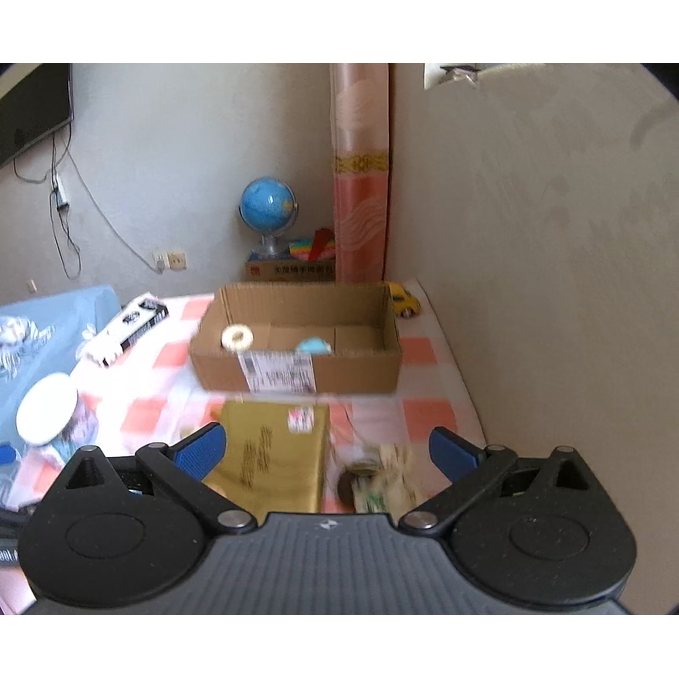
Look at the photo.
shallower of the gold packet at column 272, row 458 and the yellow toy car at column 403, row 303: the gold packet
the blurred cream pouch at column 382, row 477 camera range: 23.5cm
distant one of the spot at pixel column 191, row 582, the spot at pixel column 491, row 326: the spot at pixel column 491, row 326
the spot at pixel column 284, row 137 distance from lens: 98.2cm
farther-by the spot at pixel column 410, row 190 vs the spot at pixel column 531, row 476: 51.1cm
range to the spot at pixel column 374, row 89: 57.5cm
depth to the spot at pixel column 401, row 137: 59.9cm
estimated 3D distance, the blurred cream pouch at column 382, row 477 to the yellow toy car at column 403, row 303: 29.0cm
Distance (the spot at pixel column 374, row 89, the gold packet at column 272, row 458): 82.9cm
